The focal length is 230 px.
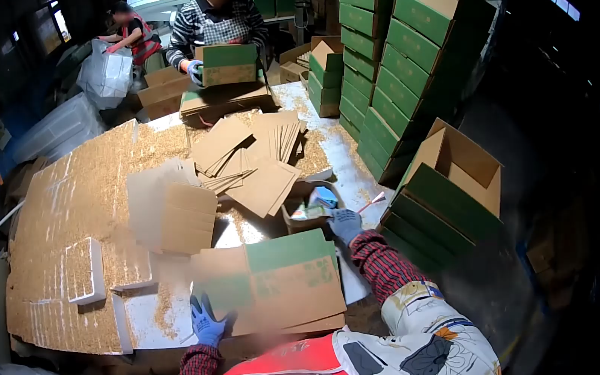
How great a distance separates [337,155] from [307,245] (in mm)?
908

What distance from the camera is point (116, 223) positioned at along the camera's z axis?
683mm

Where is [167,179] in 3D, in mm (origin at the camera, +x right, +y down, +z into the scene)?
(-454, -25, 703)

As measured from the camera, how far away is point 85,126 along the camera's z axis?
1.507 metres

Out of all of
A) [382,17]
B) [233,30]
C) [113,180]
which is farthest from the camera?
[233,30]

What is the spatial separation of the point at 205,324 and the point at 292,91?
120.5cm

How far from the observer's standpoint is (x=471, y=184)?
49.4cm

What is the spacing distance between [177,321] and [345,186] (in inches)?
32.00

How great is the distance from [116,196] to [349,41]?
112.6 cm

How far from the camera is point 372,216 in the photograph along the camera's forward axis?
857 millimetres

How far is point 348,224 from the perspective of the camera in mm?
633

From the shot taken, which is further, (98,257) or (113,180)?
(113,180)

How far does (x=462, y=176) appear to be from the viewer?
20.19 inches

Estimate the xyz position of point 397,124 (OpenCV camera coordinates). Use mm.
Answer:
(326, -203, 696)

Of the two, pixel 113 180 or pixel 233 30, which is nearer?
pixel 113 180

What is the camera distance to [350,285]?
28.02 inches

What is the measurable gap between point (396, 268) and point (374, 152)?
0.560 meters

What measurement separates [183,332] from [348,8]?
48.15 inches

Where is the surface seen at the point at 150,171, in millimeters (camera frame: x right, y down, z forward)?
(-544, -56, 719)

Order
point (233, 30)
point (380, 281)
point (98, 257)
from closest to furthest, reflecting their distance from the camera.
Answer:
point (380, 281) < point (98, 257) < point (233, 30)

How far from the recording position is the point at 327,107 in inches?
41.99

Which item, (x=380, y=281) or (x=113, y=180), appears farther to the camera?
(x=113, y=180)

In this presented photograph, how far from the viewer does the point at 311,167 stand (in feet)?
2.870
